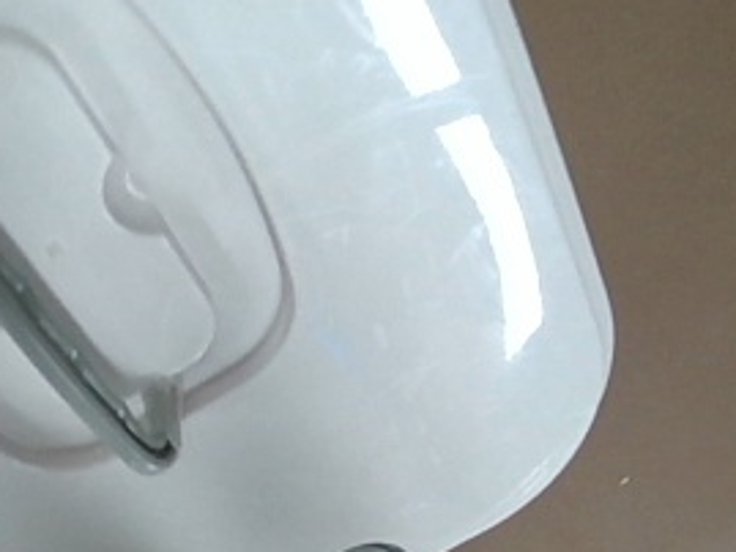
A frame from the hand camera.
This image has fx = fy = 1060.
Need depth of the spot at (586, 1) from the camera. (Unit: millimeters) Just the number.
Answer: 438
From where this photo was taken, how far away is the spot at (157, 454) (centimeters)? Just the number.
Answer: 25.2
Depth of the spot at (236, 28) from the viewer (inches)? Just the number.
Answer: 9.4
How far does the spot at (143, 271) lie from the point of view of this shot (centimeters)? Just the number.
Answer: 26.0
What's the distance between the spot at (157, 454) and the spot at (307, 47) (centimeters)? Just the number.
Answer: 10.2
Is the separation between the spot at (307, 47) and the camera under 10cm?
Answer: nope
